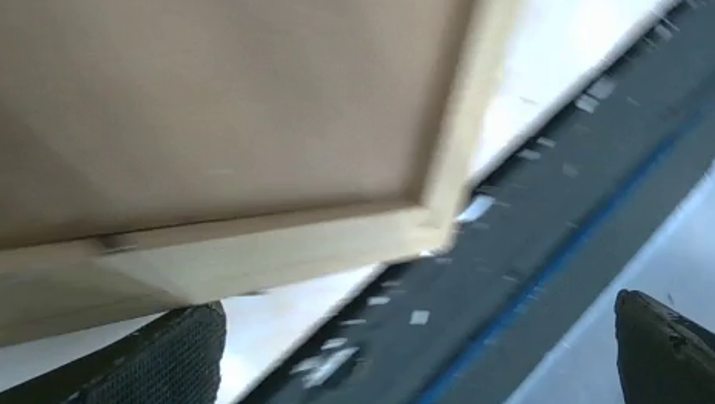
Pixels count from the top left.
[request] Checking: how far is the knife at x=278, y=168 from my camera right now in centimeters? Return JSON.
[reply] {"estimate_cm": null}
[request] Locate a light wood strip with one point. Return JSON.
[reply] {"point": [266, 257]}
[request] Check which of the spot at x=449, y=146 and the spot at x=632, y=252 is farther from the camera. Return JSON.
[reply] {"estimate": "spot at x=632, y=252"}
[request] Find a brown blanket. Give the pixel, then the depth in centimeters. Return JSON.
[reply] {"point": null, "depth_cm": null}
